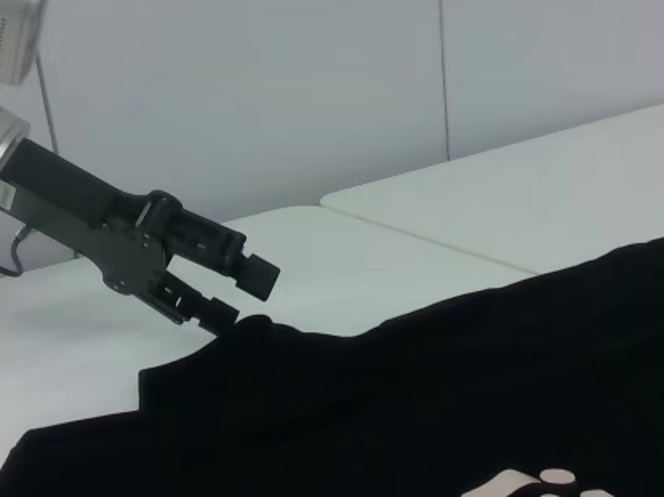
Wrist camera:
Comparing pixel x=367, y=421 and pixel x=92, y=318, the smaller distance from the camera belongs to pixel x=367, y=421.
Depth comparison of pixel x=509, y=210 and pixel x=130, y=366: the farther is pixel x=509, y=210.
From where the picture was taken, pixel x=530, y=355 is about 20.0 in away.
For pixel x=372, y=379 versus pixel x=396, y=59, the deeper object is pixel x=396, y=59.
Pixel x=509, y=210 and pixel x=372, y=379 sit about 12.7 in from each other.
